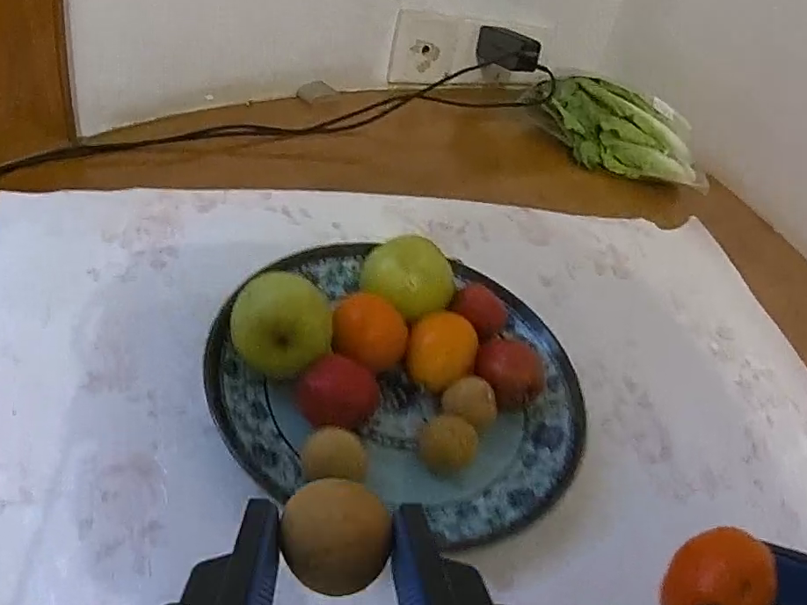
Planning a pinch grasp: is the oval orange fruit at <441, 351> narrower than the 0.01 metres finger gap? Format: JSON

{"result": false}

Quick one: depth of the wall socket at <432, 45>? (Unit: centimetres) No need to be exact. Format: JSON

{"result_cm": 51}

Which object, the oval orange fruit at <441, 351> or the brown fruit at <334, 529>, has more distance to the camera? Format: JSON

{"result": "oval orange fruit"}

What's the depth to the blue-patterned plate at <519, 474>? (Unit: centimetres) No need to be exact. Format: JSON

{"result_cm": 22}

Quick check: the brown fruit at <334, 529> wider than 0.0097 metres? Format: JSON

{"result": true}

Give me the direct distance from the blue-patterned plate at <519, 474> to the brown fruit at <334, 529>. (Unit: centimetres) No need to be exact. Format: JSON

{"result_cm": 14}

